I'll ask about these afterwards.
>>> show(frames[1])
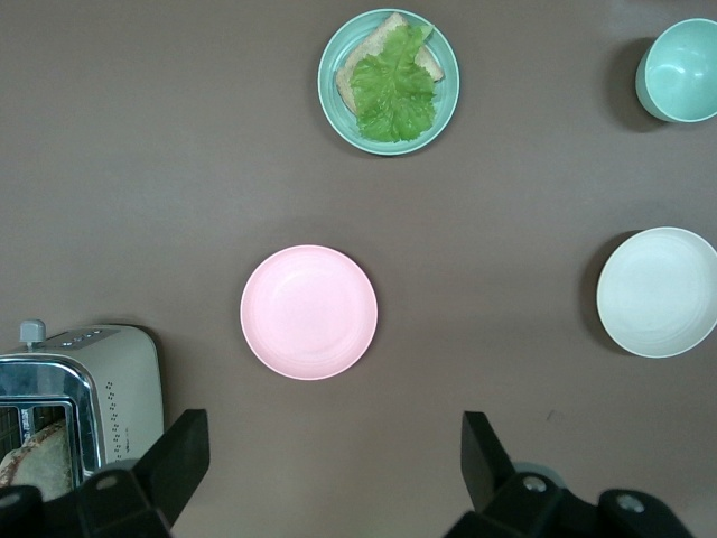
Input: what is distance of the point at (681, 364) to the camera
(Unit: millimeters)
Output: 686 mm
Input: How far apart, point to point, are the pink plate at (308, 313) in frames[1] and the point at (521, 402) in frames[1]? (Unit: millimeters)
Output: 364 mm
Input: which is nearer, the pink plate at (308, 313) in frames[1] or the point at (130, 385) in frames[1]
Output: the point at (130, 385) in frames[1]
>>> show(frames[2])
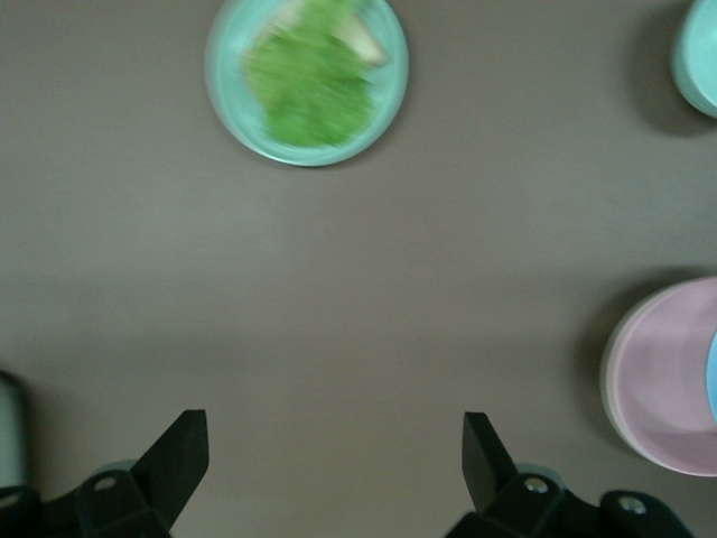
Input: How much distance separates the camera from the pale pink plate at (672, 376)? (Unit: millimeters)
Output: 446 mm
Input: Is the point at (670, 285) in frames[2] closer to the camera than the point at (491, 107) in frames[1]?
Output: yes
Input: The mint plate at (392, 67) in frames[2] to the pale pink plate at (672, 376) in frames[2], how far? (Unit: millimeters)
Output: 429 mm
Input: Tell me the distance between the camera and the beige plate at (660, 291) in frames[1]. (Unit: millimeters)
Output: 662 mm
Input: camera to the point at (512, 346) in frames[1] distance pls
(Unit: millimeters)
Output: 676 mm
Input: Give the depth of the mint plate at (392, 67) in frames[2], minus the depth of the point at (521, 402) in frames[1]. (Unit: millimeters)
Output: -244 mm
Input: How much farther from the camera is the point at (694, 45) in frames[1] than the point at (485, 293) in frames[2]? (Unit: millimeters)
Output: 150 mm
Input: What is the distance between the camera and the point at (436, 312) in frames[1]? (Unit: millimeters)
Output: 668 mm
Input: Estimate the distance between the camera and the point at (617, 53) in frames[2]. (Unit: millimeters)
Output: 441 mm
